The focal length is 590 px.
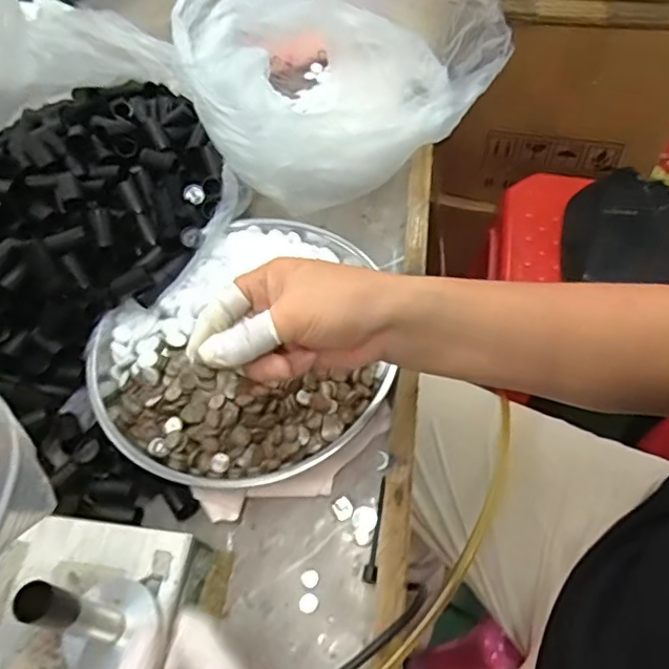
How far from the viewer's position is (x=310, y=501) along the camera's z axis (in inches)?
16.61

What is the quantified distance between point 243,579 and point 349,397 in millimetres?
139

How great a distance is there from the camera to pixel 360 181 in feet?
1.717

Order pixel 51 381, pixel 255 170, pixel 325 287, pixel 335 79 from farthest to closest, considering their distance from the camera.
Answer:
pixel 335 79
pixel 255 170
pixel 51 381
pixel 325 287

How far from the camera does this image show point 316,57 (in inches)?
25.91

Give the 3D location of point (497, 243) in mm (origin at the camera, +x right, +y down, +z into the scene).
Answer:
(230, -129, 818)

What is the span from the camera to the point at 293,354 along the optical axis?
337mm

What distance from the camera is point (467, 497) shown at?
510 millimetres

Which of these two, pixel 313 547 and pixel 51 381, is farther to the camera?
pixel 51 381

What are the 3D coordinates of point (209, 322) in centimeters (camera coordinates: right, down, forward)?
(-6.9, -0.7, 32.9)

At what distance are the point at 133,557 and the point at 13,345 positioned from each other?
0.612 feet

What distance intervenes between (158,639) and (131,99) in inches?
19.03

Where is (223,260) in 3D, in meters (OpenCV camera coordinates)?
(-0.094, -0.063, 0.504)

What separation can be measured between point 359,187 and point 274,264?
0.716ft

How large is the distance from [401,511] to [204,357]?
17.2cm

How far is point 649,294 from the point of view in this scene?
0.357m

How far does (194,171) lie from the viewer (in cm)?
51.3

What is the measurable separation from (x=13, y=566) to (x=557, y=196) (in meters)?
0.725

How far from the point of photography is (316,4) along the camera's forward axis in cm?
52.7

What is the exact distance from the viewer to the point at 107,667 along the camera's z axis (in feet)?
1.089

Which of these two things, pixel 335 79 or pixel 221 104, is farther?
pixel 335 79

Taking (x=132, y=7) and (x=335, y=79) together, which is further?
(x=132, y=7)

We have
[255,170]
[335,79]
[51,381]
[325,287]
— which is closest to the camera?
[325,287]
